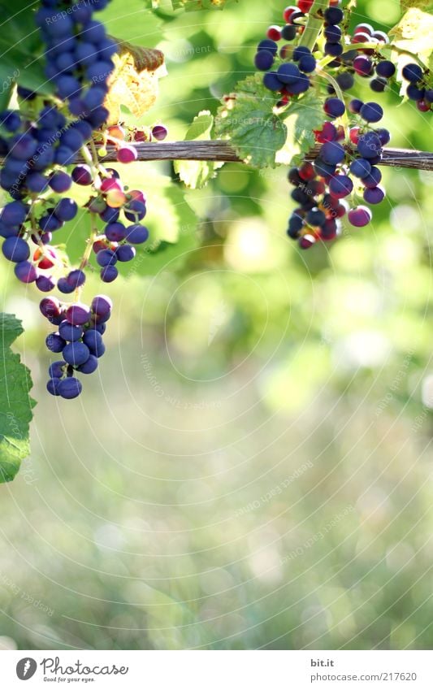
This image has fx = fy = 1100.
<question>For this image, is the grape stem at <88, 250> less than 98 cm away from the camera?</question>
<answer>yes</answer>
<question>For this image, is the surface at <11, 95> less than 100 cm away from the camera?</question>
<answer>yes</answer>
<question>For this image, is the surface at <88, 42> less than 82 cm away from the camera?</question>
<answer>yes</answer>
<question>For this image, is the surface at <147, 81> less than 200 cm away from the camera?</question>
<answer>yes</answer>
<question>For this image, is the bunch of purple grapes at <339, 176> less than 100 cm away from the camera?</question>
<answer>yes</answer>
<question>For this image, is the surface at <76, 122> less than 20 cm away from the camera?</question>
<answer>no</answer>
